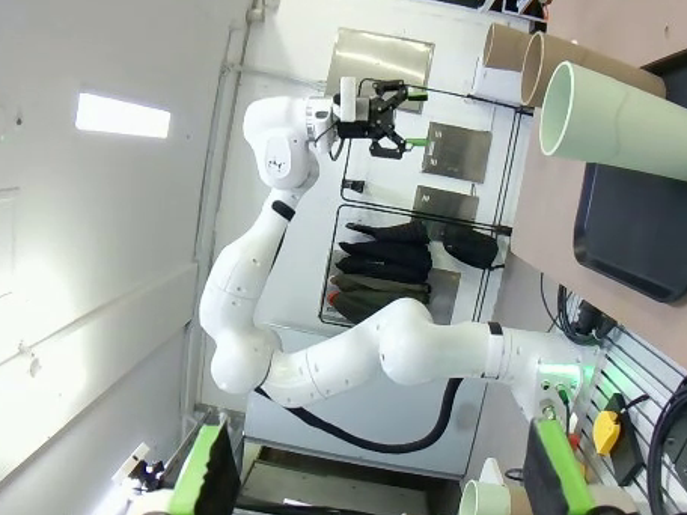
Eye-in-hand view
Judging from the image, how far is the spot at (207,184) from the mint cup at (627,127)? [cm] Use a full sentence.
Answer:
Going straight from the spot at (207,184) to the mint cup at (627,127) covers 423 centimetres.
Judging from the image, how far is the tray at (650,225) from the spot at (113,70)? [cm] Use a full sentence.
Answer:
Going straight from the tray at (650,225) to the spot at (113,70) covers 269 centimetres.
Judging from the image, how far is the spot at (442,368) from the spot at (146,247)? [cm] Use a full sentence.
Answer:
Going straight from the spot at (442,368) to the spot at (146,247) covers 285 centimetres.
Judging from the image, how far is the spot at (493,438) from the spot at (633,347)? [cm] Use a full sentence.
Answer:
Going straight from the spot at (493,438) to the spot at (633,347) covers 342 centimetres.
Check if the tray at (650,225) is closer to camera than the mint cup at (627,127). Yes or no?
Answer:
no
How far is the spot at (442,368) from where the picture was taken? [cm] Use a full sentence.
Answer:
Seen from the camera, the spot at (442,368) lies at a depth of 95 centimetres.
